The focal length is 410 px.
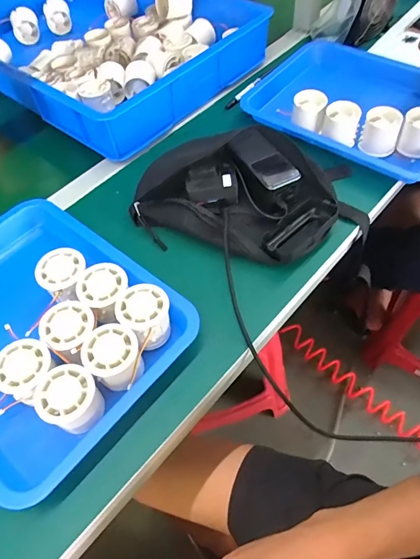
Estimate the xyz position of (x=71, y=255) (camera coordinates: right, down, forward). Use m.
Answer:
(-0.166, -0.029, 0.496)

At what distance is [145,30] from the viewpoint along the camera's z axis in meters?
0.837

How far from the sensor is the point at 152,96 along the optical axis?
0.647m

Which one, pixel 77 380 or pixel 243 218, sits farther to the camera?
pixel 243 218

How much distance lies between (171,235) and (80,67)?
1.376 ft

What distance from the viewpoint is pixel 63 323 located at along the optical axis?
44.6cm

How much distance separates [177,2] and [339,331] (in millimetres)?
901

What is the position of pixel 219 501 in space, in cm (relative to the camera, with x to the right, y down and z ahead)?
(1.3, 30.2, 56.2)

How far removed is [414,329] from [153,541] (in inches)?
36.71

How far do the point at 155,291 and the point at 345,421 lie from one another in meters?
0.826

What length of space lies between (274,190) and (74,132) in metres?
0.366

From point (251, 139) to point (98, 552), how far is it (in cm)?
98.1

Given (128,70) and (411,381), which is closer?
(128,70)

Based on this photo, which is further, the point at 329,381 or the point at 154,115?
the point at 329,381

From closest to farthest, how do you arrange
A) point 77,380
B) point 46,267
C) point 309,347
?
point 77,380 < point 46,267 < point 309,347

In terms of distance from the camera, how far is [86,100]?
0.695 meters

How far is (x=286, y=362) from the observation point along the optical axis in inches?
46.20

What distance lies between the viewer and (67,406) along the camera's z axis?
0.394 meters

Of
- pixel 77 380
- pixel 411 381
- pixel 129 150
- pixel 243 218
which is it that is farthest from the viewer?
pixel 411 381

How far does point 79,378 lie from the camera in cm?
41.0

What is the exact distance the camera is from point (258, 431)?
105.8cm

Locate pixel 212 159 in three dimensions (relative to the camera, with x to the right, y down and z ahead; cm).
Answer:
(0.3, -17.1, 59.1)

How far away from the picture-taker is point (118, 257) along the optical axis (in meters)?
0.527
